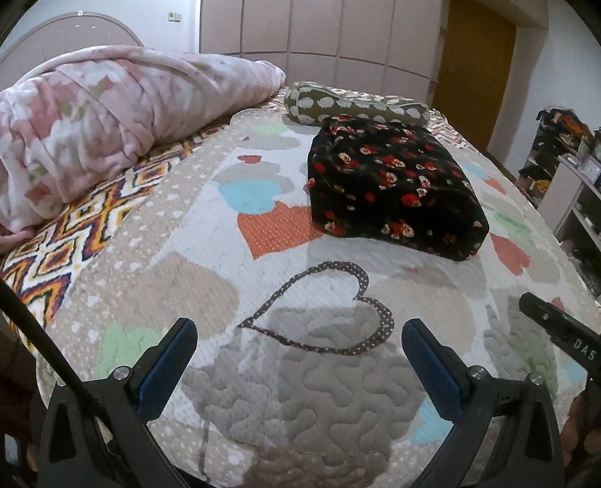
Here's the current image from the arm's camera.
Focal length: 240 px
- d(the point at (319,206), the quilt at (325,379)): 18.6 centimeters.
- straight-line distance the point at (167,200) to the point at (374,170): 28.2 centimeters.
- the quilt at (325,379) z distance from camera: 15.8 centimeters.
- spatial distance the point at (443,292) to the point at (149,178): 48.4 centimeters.
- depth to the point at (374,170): 25.7 centimeters.
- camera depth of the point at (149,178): 36.7 centimeters.
